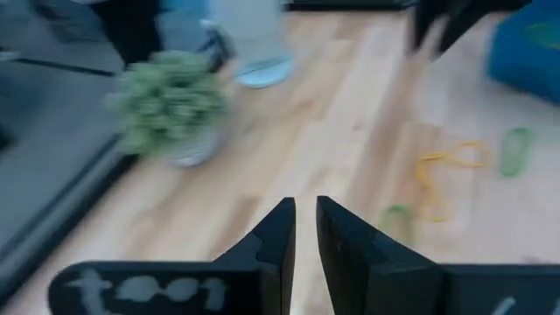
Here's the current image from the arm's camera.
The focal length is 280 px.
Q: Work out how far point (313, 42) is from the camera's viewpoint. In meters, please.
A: 0.555m
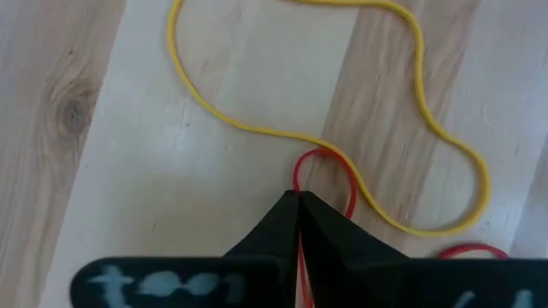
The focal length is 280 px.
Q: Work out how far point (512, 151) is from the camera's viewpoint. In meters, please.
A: 0.105m
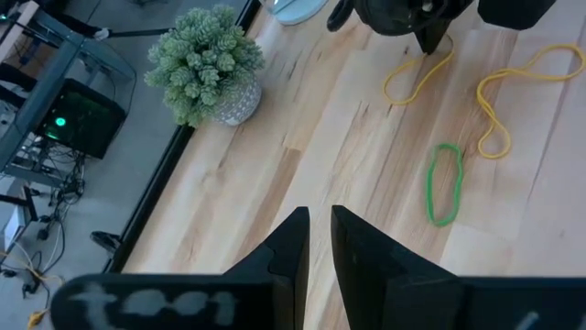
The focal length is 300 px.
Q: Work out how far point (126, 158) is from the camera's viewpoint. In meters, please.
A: 2.240m
